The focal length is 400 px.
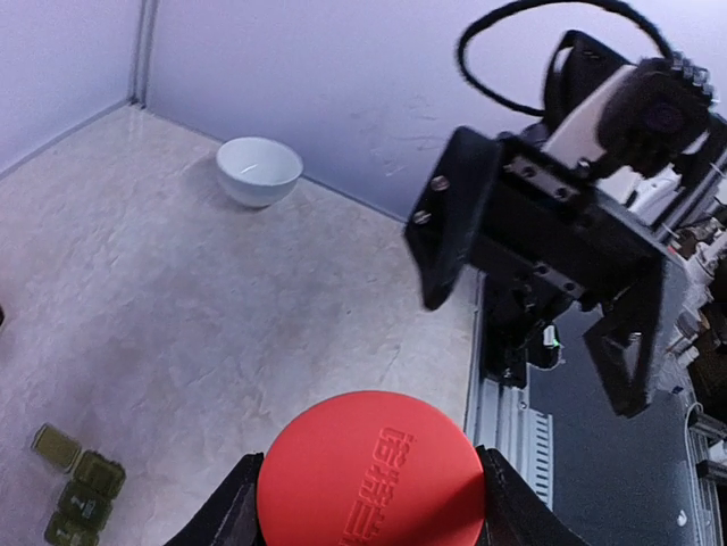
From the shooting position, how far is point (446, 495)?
0.075 metres

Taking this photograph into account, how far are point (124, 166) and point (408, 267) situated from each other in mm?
447

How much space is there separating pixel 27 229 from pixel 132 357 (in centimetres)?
23.9

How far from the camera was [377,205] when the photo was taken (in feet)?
2.393

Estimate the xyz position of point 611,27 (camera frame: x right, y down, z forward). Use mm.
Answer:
(357, -355, 428)

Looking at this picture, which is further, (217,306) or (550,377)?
(550,377)

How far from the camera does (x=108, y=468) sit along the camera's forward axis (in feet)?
0.798

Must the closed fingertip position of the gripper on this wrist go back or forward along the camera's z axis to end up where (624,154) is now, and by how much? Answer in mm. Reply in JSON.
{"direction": "forward", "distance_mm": 44}

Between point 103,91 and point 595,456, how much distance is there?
98.8cm

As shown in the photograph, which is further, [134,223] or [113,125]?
[113,125]

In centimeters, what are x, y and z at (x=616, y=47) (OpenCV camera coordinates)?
(36.9, -33.2, 44.3)

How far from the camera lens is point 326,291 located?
0.485 meters

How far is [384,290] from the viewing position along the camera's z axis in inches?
20.57

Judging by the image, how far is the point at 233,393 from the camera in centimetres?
35.5

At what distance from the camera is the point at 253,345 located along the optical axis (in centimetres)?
39.8

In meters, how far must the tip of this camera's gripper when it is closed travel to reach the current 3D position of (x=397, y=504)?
0.022

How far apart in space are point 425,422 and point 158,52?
0.817m

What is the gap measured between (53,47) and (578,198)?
68.8 centimetres

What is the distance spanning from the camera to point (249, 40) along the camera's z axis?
579mm

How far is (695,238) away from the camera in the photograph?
97.9 centimetres

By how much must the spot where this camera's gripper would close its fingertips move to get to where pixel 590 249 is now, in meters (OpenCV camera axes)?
(0.111, -0.063, 0.085)

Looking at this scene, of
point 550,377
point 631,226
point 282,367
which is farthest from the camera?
point 550,377

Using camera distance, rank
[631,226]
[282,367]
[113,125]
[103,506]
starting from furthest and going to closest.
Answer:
[113,125] → [282,367] → [103,506] → [631,226]

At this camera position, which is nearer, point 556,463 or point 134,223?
point 556,463

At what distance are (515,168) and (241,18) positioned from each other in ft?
1.966

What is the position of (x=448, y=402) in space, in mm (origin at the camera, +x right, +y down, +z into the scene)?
(94, 145, 434)

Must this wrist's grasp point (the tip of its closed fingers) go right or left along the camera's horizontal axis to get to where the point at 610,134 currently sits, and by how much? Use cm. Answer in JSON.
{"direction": "right", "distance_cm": 9.9}
